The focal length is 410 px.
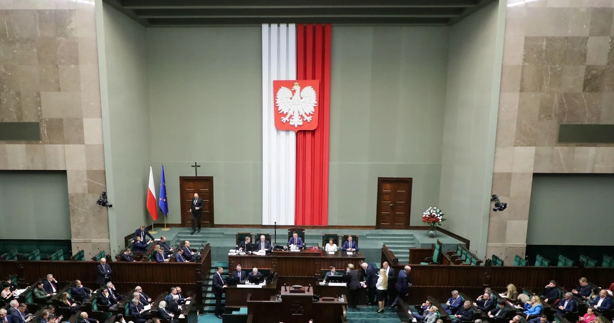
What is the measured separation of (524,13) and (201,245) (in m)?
11.8

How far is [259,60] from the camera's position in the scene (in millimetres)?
14631

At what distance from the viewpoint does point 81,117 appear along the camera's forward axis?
1208cm

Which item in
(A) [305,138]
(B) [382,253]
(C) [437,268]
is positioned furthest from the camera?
(A) [305,138]

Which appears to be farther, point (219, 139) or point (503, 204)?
point (219, 139)

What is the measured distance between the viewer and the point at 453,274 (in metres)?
10.6

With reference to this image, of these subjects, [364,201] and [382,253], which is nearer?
[382,253]

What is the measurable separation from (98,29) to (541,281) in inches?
547

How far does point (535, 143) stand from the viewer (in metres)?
12.0

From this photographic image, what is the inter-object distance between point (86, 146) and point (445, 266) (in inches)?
422

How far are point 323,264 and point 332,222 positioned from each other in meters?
4.08

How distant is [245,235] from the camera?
12.5 metres

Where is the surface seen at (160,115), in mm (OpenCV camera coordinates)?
(-5274, -1640, 14812)

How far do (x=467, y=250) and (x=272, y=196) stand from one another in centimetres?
680

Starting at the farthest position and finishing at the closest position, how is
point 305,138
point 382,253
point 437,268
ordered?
point 305,138 > point 382,253 > point 437,268

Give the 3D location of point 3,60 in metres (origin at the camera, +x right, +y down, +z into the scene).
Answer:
(-8.79, -2.91, 11.89)

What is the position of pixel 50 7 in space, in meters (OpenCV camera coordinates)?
(-7.27, -4.36, 11.70)

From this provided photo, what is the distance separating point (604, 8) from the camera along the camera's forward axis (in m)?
11.5

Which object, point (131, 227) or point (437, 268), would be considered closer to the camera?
point (437, 268)

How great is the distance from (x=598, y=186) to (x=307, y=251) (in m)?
9.13

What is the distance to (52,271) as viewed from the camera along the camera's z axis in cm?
1078

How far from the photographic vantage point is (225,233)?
14.4 meters

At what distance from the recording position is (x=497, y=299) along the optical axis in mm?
9402
